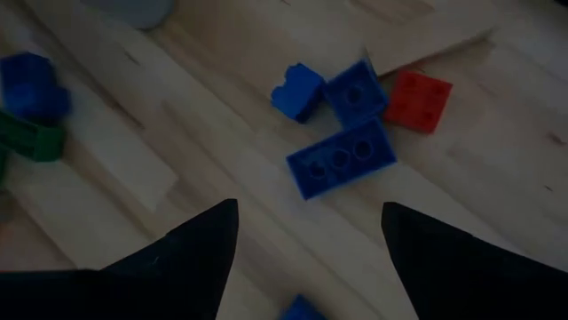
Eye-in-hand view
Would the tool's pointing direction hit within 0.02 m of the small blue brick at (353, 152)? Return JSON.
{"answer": false}
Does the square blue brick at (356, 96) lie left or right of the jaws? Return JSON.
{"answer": "right"}
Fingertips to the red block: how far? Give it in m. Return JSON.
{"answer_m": 0.113}
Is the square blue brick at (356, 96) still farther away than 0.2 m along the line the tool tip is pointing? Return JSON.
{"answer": false}
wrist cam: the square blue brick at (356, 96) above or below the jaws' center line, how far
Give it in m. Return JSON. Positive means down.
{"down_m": -0.030}
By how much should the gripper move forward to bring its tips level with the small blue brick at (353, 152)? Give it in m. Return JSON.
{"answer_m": 0.075}
